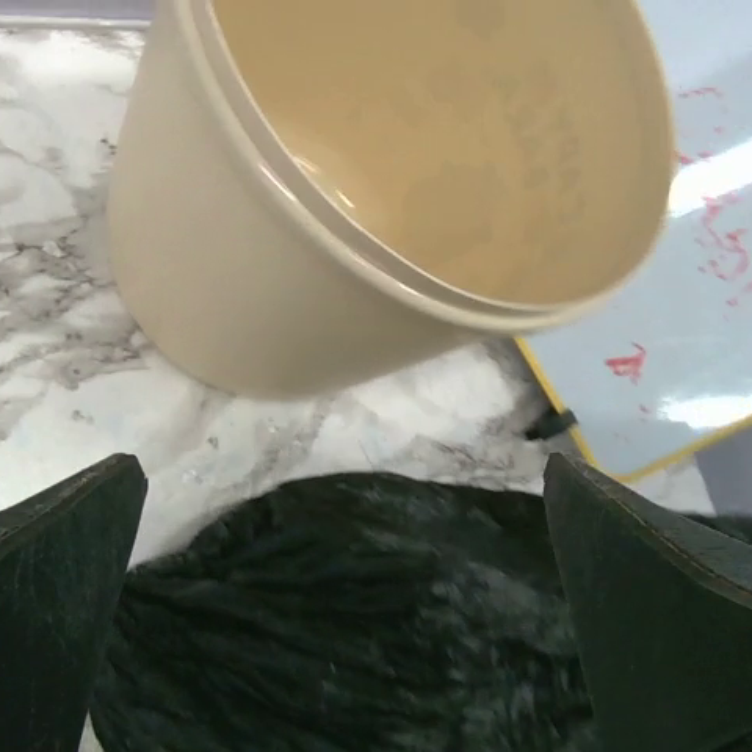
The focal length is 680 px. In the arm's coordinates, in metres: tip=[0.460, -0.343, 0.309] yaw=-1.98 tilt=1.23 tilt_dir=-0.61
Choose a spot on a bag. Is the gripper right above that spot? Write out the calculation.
Bag: at (331, 629)
Spot straight below the gripper: (106, 550)
Gap right in the picture ≈ 0.091 m
Gap up in the picture ≈ -0.040 m
Picture right, in the arm's axes = (cos(yaw), sin(yaw)) = (cos(-1.98), sin(-1.98)) = (-0.398, -0.917)
Picture up, in the arm's axes = (-sin(yaw), cos(yaw)) = (0.917, -0.398)
Move = gap right * picture right + gap up * picture up = 0.091 * (-0.398, -0.917) + (-0.040) * (0.917, -0.398) = (-0.073, -0.068) m
New position = tip + move = (0.460, -0.343) + (-0.073, -0.068) = (0.387, -0.411) m
Distance to move = sqrt((-0.073)^2 + (-0.068)^2) = 0.100 m
Lined up (within 0.02 m)? 0.100 >= 0.02, so no
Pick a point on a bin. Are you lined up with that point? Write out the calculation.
Bin: at (331, 267)
Spot straight below the gripper: (106, 550)
Gap right in the picture ≈ 0.026 m
Gap up in the picture ≈ 0.082 m
Picture right, in the arm's axes = (cos(yaw), sin(yaw)) = (cos(-1.98), sin(-1.98)) = (-0.398, -0.917)
Picture up, in the arm's axes = (-sin(yaw), cos(yaw)) = (0.917, -0.398)
Move = gap right * picture right + gap up * picture up = 0.026 * (-0.398, -0.917) + 0.082 * (0.917, -0.398) = (0.065, -0.056) m
New position = tip + move = (0.460, -0.343) + (0.065, -0.056) = (0.525, -0.399) m
Distance to move = sqrt(0.065^2 + (-0.056)^2) = 0.086 m
Lined up (within 0.02 m)? 0.086 >= 0.02, so no
